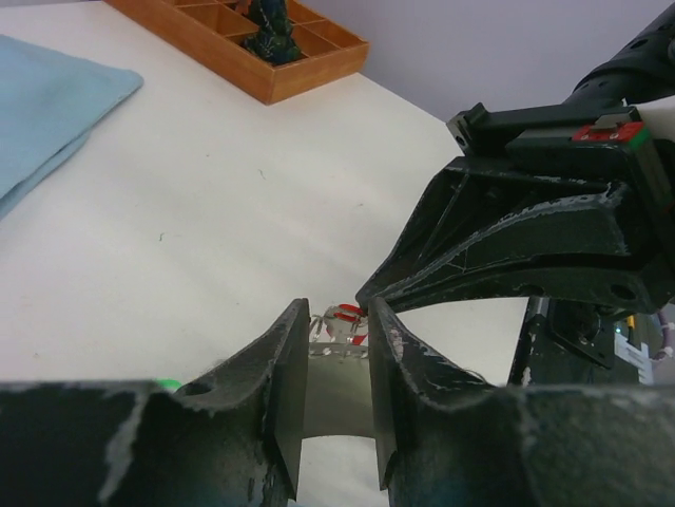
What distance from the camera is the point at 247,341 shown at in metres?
0.298

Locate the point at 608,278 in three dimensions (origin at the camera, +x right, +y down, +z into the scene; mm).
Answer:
(87, 8, 134)

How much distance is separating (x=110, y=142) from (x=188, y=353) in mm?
239

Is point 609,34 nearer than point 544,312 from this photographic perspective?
No

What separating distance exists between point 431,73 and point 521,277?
63.0cm

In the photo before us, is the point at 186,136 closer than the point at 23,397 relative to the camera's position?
No

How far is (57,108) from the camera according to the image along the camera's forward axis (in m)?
0.368

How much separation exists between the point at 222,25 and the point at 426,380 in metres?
0.671

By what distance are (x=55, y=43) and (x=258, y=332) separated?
17.17 inches

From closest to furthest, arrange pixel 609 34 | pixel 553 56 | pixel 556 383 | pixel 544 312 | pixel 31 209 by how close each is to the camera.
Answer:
1. pixel 31 209
2. pixel 556 383
3. pixel 544 312
4. pixel 609 34
5. pixel 553 56

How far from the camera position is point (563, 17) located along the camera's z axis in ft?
1.898

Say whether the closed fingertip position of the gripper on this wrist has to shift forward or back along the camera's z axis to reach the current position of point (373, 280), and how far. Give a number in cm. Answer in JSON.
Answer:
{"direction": "forward", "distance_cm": 5.1}

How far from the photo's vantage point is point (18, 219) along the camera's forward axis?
30.4 centimetres

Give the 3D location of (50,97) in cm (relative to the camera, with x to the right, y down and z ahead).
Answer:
(-26.5, -14.0, 36.7)

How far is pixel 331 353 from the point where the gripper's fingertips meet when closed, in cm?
6.3

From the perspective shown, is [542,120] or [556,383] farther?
[556,383]

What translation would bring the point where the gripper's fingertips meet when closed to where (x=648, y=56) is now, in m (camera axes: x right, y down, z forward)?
(0.117, -0.093, 0.004)

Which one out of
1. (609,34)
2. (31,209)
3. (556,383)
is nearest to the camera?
(31,209)

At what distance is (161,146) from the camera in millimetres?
412

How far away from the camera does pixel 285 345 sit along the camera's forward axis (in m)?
0.098

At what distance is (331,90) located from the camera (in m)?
0.625

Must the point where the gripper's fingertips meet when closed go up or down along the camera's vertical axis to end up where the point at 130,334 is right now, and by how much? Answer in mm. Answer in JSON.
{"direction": "down", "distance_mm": 35}

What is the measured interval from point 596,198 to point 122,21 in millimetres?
655

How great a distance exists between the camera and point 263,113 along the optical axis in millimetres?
517

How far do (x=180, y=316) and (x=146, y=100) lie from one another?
0.288m

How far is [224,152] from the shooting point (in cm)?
43.7

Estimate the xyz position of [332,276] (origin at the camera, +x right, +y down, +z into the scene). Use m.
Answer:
(-0.010, 0.021, 0.369)
